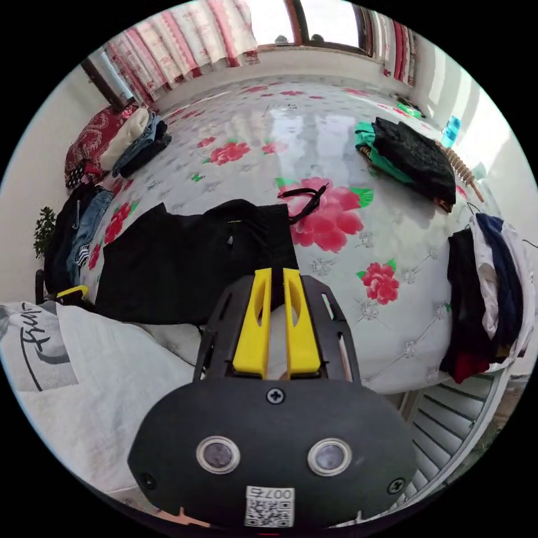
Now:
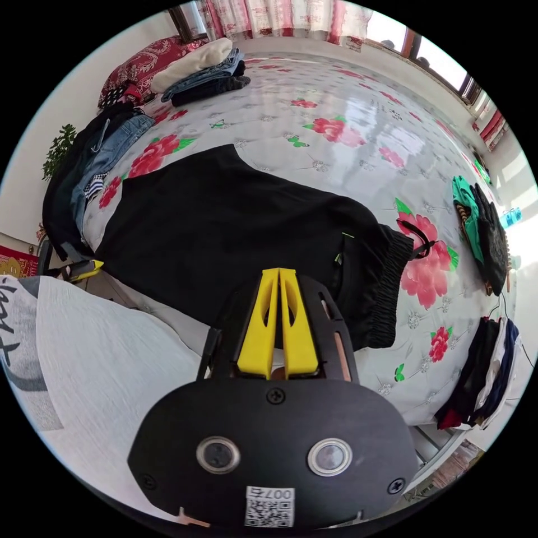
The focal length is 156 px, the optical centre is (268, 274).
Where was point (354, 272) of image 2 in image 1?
[227, 247]
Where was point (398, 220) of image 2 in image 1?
[279, 194]
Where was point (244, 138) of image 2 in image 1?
[166, 190]
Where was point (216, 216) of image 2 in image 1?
[152, 249]
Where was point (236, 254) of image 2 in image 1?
[163, 267]
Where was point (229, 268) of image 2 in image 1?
[161, 277]
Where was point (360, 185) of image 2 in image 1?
[241, 185]
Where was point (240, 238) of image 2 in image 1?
[164, 257]
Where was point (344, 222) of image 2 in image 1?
[217, 218]
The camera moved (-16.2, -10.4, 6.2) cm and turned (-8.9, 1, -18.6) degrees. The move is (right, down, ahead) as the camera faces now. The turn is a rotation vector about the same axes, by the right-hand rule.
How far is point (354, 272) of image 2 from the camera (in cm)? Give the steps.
In image 1: (227, 247)
Lens distortion: too large to triangulate
Depth by eye ≈ 18.7 cm
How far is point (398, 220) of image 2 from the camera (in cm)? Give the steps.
In image 1: (279, 194)
Lens distortion: too large to triangulate
Depth by eye ≈ 22.3 cm
